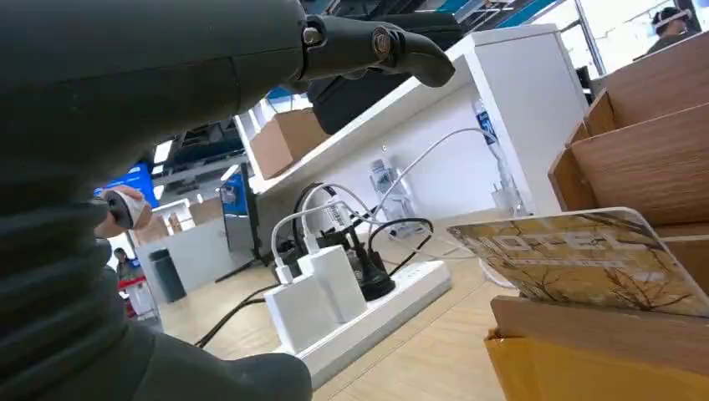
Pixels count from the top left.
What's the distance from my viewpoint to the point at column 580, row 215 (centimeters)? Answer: 8.3
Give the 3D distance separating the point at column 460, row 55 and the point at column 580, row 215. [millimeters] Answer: 393
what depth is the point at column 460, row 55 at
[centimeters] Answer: 42.6
